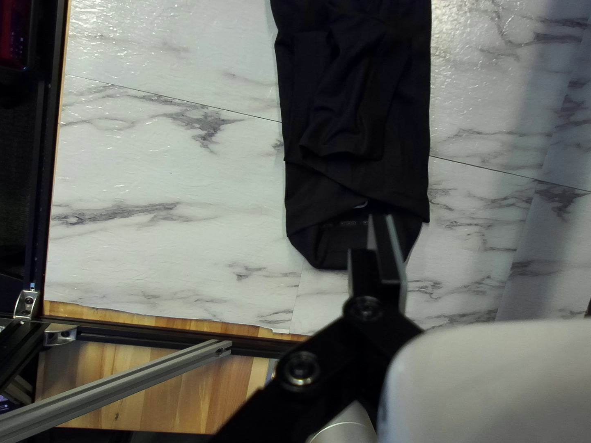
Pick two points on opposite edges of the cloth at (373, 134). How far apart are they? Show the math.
Actual span ≈ 18.6 cm
Opposite edges: (283, 134), (429, 134)
Span in the image = 429 − 283 = 146 px
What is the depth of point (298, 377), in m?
0.093
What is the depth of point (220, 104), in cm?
51.2
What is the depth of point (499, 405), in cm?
6.6
